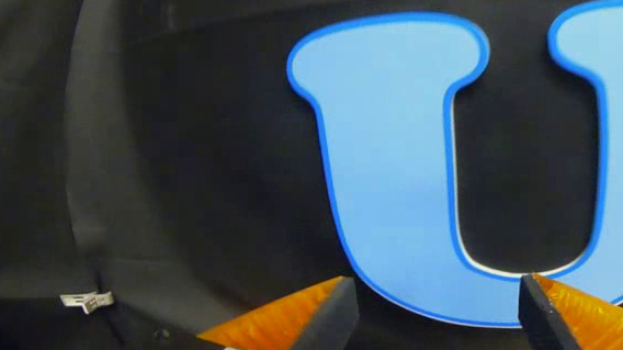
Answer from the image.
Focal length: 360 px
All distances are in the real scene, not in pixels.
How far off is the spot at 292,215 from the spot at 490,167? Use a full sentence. The Euclidean distance from the spot at 490,167 to the spot at 292,215 measures 20 cm.
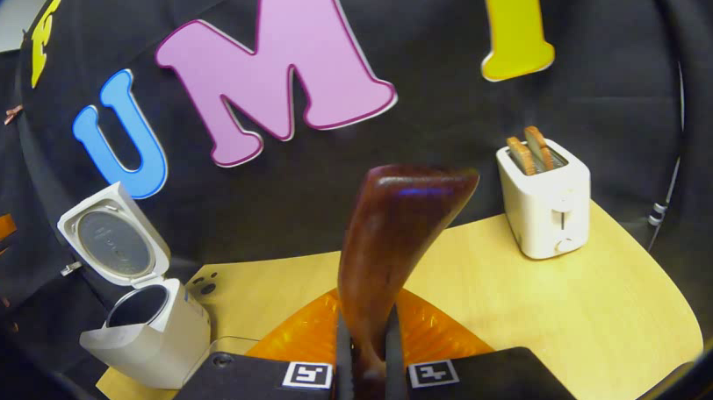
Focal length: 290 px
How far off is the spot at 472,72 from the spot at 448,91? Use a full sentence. The Euclidean distance from the spot at 448,91 to the spot at 472,72 measures 6 cm.
